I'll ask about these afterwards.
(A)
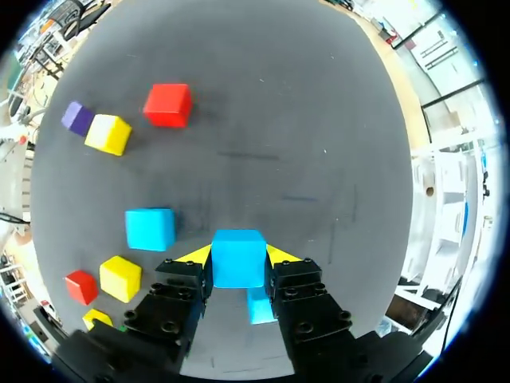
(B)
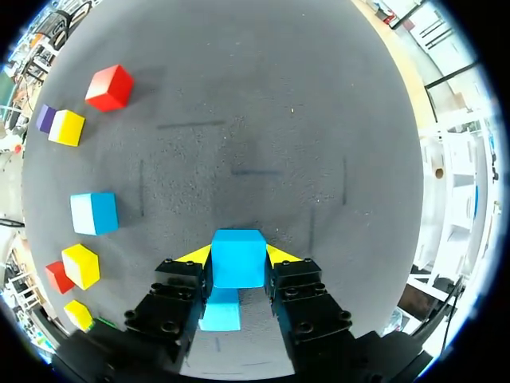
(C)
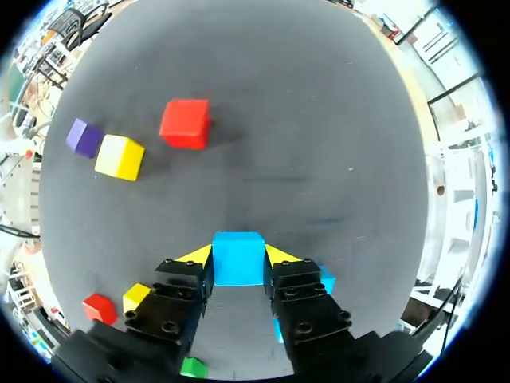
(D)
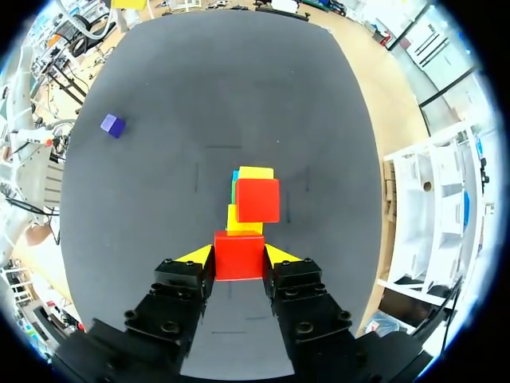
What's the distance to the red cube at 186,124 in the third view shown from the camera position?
around 10.7 centimeters
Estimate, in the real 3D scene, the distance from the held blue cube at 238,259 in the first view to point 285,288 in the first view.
around 3.2 centimeters
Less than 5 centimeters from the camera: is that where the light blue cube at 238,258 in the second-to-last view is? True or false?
false
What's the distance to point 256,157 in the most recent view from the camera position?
around 24.1 centimeters
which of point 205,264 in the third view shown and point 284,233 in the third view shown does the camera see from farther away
point 284,233 in the third view shown
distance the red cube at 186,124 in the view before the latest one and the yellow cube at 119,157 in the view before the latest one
around 5.8 centimeters
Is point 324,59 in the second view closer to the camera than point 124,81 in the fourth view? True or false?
true
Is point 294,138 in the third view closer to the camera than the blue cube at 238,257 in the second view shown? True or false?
false
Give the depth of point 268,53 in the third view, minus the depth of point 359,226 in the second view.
2.3 centimeters
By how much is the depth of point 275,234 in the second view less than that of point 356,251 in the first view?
4.1 centimeters
